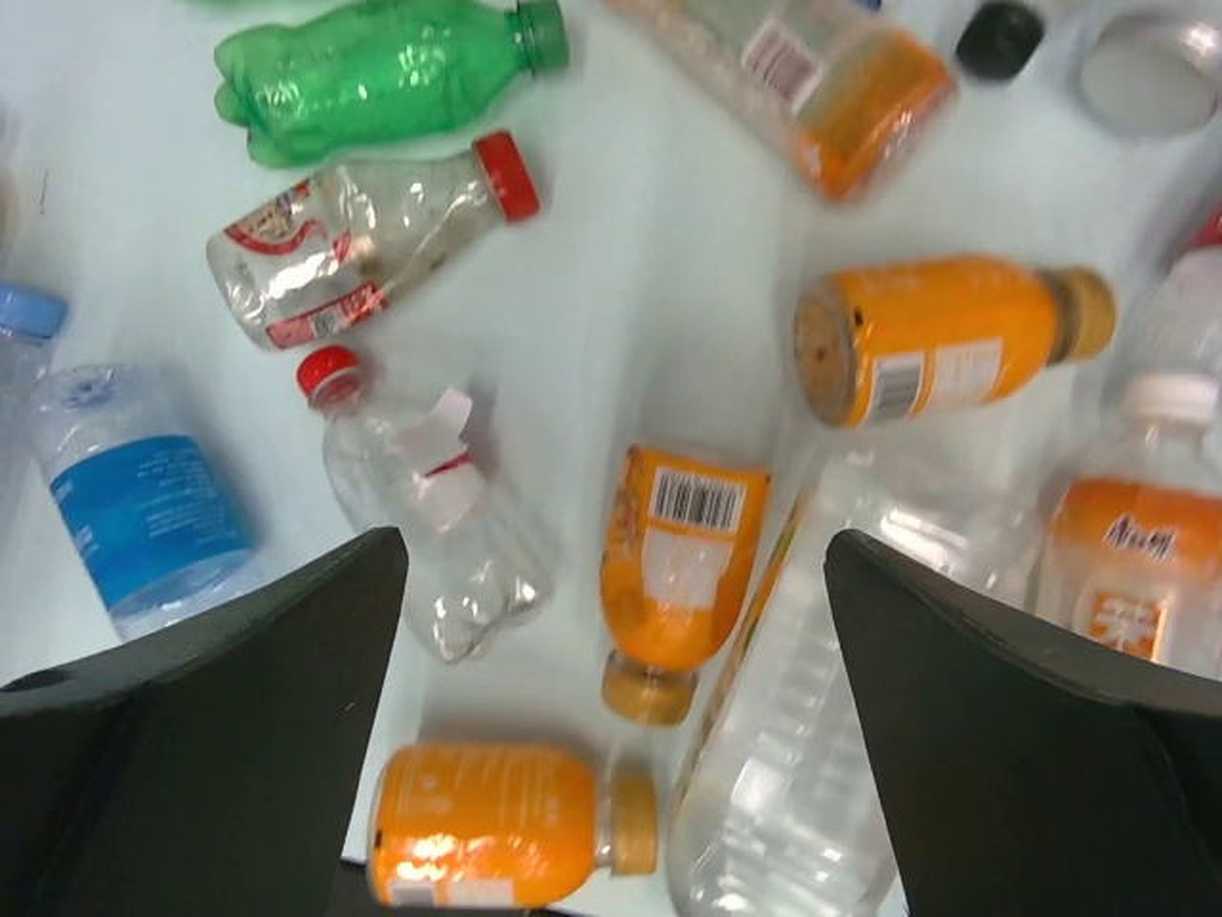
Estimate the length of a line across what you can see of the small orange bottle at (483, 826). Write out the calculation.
True size ≈ 11.6 cm
Edges: (371, 826), (655, 826)
Size in pixels = 655 − 371 = 284 px
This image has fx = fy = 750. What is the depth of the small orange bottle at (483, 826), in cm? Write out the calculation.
Depth = focal length × true size ÷ size in pixels = 750 × 11.6 ÷ 284 = 30.6 cm
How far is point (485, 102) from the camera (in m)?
0.350
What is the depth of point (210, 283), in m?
0.389
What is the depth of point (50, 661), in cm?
39.4
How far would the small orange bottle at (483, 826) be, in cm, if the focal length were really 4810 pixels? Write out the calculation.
Depth = focal length × true size ÷ size in pixels = 4810 × 11.6 ÷ 284 = 196.5 cm
